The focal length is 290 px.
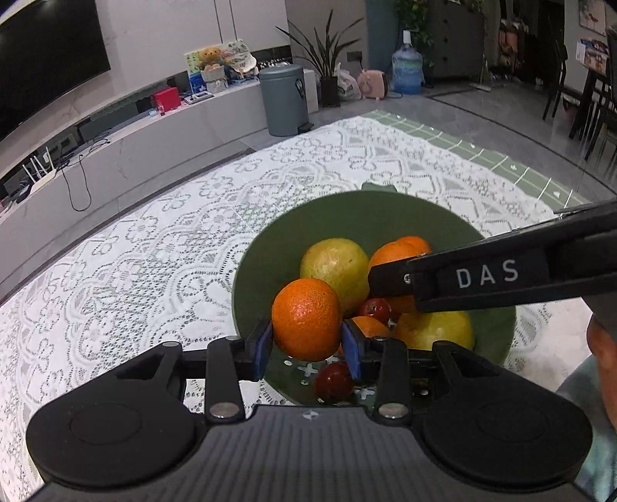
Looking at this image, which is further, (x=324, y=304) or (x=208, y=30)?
(x=208, y=30)

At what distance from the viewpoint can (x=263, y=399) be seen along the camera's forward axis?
0.213m

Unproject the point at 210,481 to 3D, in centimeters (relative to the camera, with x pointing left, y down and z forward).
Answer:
(1.8, 4.0, 3.8)

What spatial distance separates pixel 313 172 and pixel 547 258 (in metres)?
0.412

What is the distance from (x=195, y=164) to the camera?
4.850ft

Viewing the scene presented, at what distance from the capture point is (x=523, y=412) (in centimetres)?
4.8

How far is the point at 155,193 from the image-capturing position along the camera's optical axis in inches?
52.14

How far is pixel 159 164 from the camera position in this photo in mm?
1409

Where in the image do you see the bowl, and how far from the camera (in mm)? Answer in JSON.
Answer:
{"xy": [266, 246], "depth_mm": 229}

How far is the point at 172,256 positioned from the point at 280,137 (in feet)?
4.674

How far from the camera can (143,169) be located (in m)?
1.362

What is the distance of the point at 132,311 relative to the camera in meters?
0.288

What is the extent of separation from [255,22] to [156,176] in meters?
1.201

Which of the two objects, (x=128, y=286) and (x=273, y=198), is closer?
(x=128, y=286)

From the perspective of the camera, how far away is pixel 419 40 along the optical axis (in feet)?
6.168

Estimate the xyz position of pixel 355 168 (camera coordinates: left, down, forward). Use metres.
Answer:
(-0.074, -0.145, 0.445)

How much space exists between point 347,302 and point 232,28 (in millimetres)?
1955

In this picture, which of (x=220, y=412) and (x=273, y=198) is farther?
(x=273, y=198)
